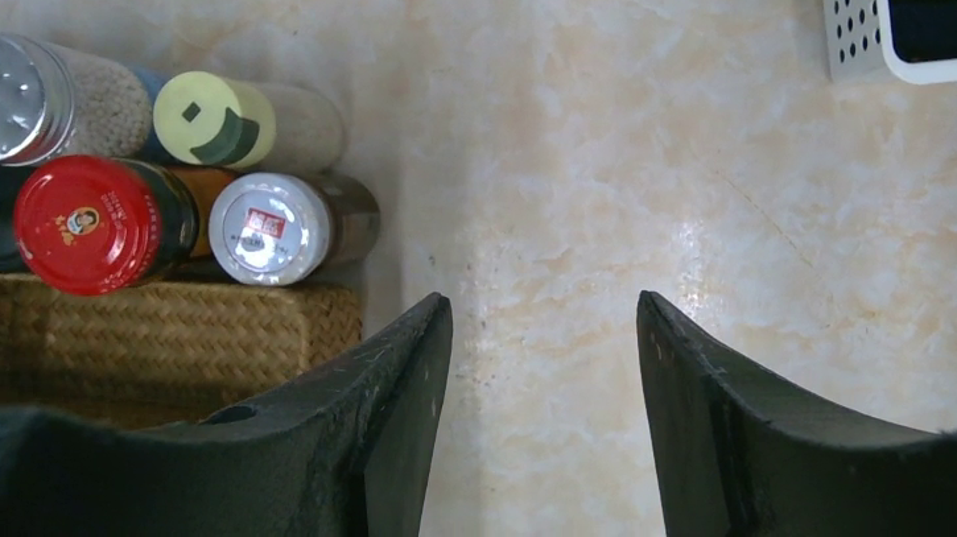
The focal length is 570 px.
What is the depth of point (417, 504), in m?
0.112
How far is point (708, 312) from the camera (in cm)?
38.7
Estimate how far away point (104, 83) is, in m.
0.276
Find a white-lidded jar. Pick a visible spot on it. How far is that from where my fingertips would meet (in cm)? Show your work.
Where the fingertips would meet: pixel (543, 303), depth ≈ 14.9 cm
White-lidded jar: pixel (292, 226), depth ≈ 29.6 cm
Forward = object depth - fingertip depth = 29.6 - 14.9 = 14.7 cm
Right of the fingertips ≈ -13.5 cm
Down from the fingertips ≈ -1.9 cm
Total distance = √(forward² + right² + down²) = √(14.7² + (-13.5)² + (-1.9)²) = 20.0 cm
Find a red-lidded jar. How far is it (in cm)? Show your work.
Position in the image: (108, 213)
Edges: (115, 289), (127, 160)
Apparent size = √((127 - 115)² + (289 - 160)²) = 130 px
Real size ≈ 6.0 cm
Depth = focal length × real size / apparent size = 570 × 6.0 / 130 = 26.3 cm
